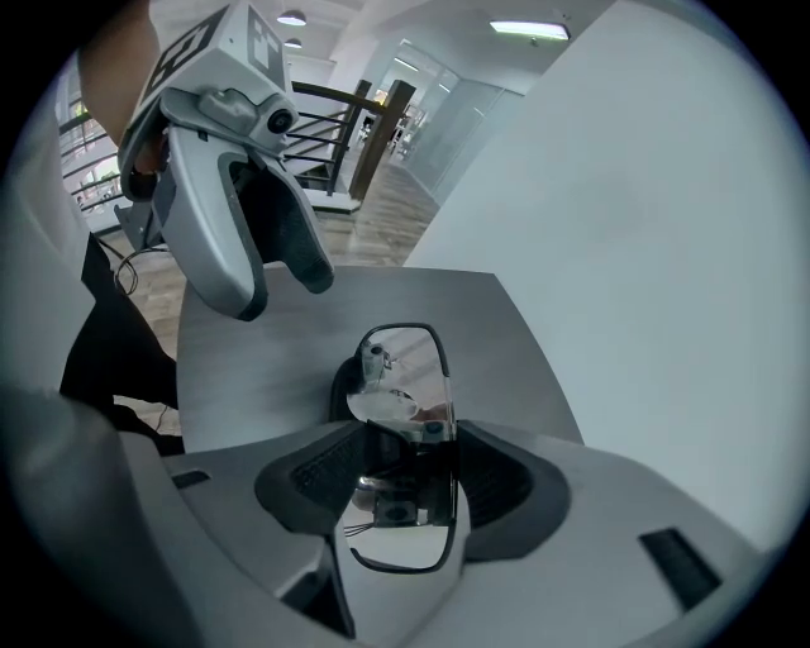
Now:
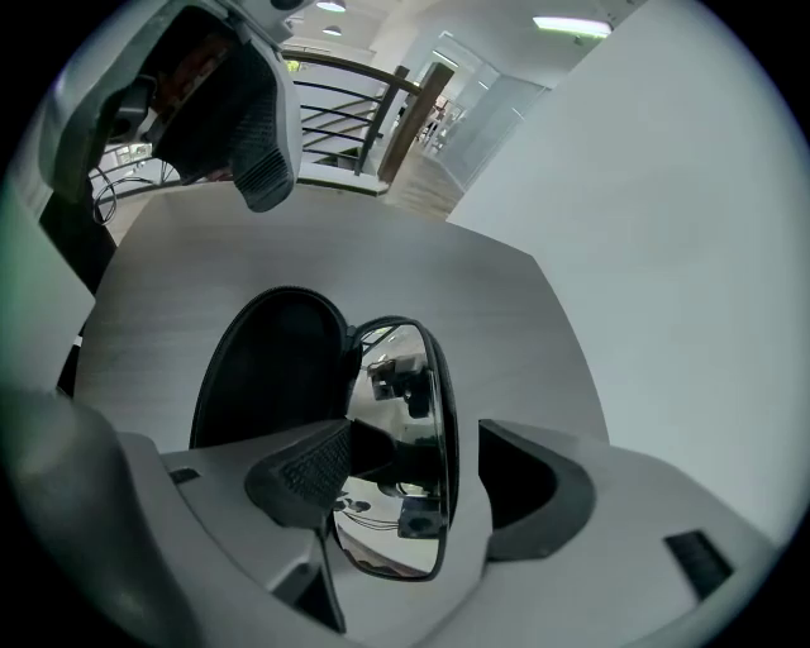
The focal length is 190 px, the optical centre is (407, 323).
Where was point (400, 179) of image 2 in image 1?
[370, 193]
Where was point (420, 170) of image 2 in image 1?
[388, 180]
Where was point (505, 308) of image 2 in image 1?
[470, 330]
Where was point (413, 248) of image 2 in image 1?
[404, 302]
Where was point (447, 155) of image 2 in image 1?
[413, 160]
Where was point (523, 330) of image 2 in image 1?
[484, 343]
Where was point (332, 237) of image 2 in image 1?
[353, 307]
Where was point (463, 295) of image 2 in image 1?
[440, 329]
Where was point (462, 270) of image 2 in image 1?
[438, 309]
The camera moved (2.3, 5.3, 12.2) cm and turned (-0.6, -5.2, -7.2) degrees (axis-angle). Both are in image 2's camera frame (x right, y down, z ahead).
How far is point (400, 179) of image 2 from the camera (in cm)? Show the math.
In image 1: (370, 193)
Lens distortion: too large to triangulate
Estimated depth ≈ 205.2 cm
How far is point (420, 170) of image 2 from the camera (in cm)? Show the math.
In image 1: (388, 180)
Lens distortion: too large to triangulate
Estimated depth ≈ 251.9 cm
